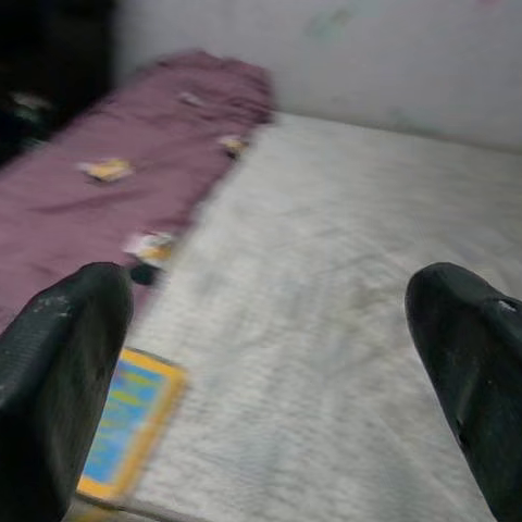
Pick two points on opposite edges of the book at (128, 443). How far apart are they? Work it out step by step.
Real span ≈ 16.3 cm
Edge pixels: (110, 499), (157, 357)
Span in pixels = √((157 − 110)² + (499 − 357)²) = 150 px
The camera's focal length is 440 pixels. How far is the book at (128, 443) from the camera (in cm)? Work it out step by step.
Distance from the camera = focal length × real span / span in pixels = 440 × 16.3 / 150 = 47.8 cm
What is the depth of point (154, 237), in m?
0.75
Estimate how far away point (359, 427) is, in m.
0.51
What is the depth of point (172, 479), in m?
0.44
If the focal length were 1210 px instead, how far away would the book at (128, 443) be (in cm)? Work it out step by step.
Distance from the camera = focal length × real span / span in pixels = 1210 × 16.3 / 150 = 131.5 cm
